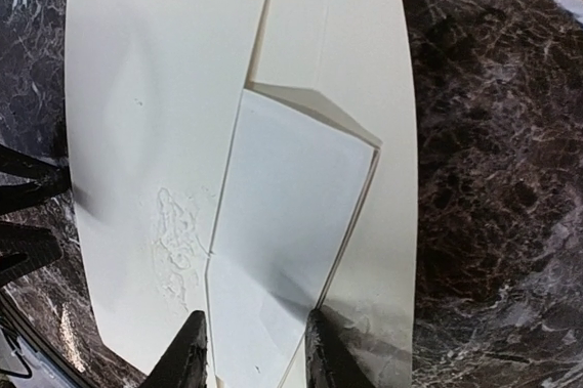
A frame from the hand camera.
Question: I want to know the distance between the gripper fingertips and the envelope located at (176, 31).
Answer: approximately 93 mm

